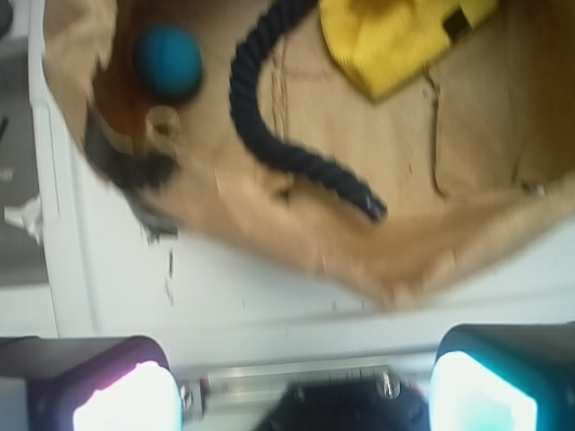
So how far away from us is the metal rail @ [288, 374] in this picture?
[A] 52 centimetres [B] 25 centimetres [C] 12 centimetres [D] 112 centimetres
B

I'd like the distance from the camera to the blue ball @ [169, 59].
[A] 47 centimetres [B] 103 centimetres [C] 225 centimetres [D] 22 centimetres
D

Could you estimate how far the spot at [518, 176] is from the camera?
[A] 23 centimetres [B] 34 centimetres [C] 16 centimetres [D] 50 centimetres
A

